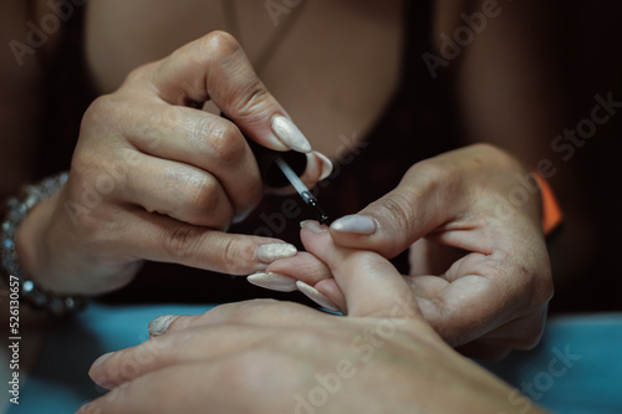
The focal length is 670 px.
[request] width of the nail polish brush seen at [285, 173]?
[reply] Around 1.6 centimetres across.
